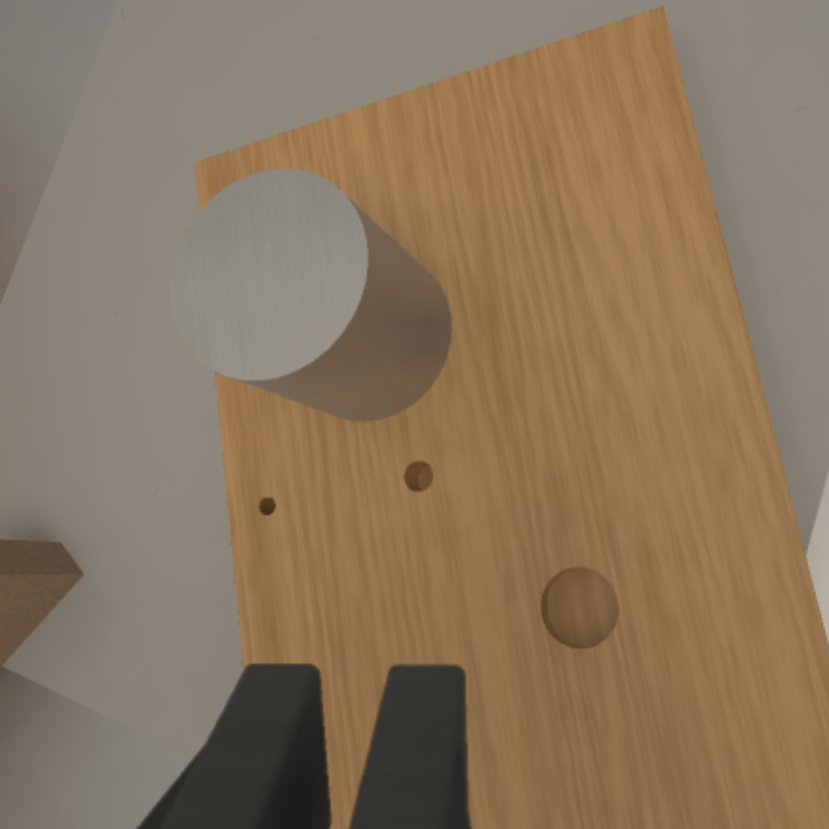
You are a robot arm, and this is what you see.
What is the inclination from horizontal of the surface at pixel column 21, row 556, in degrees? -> 90°
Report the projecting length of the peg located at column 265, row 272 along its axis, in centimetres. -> 5 cm
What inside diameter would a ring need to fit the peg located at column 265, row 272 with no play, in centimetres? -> 5 cm
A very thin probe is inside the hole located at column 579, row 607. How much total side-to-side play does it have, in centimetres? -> 2 cm
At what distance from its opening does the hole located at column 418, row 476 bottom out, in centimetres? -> 1 cm
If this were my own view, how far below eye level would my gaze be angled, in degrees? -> 66°
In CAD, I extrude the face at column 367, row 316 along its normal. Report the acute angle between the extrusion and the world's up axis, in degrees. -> 90°
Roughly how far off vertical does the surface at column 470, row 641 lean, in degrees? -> 90°
